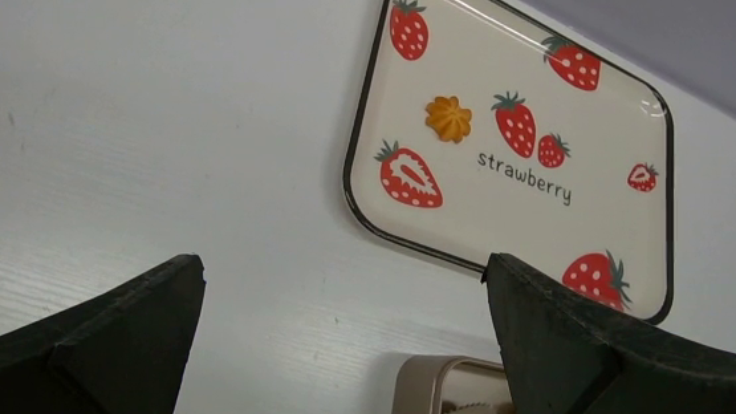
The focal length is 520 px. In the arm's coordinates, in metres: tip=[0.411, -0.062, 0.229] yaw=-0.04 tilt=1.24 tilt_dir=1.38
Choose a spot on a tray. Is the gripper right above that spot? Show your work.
Tray: pixel (503, 139)
Spot straight below the gripper: (221, 327)
Error right in the picture: about 0.234 m
Error up in the picture: about 0.174 m
Picture right, in the arm's axes = (cos(yaw), sin(yaw)) = (cos(-0.04), sin(-0.04)) = (0.999, -0.040)
Picture up, in the arm's axes = (-sin(yaw), cos(yaw)) = (0.040, 0.999)
Move = error right * picture right + error up * picture up = 0.234 * (0.999, -0.040) + 0.174 * (0.040, 0.999) = (0.241, 0.164) m
Target = tip + move = (0.411, -0.062) + (0.241, 0.164) = (0.652, 0.102) m
Distance to move = sqrt(0.241^2 + 0.164^2) = 0.292 m
Lined up (within 0.02 m)? 0.292 >= 0.02, so no
